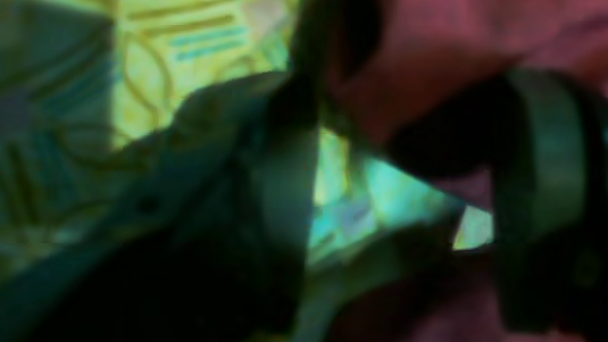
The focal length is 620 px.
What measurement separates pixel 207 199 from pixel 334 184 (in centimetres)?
3.9

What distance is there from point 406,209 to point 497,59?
0.034 metres

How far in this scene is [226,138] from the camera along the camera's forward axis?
90 millimetres

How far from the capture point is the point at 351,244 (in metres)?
0.123

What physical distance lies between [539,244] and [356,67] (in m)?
0.045

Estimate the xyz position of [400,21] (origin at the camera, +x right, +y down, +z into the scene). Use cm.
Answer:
(1.6, -2.5, 10.2)

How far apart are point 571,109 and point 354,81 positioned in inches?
1.54

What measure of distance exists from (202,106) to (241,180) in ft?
0.102

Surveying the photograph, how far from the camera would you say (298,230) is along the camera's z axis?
10.6cm

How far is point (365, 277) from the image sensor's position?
0.408 feet

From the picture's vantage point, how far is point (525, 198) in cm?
8.5

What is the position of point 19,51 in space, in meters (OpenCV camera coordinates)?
(-0.044, -0.019, 0.108)

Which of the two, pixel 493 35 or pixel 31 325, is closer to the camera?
pixel 31 325

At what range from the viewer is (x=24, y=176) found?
0.370 feet

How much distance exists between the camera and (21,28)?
0.107m

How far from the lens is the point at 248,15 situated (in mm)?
112

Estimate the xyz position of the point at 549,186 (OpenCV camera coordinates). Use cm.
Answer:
(3.4, 0.2, 8.0)

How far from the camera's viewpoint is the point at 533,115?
8.3 centimetres

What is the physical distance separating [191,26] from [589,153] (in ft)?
0.227

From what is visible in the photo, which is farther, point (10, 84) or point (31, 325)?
point (10, 84)
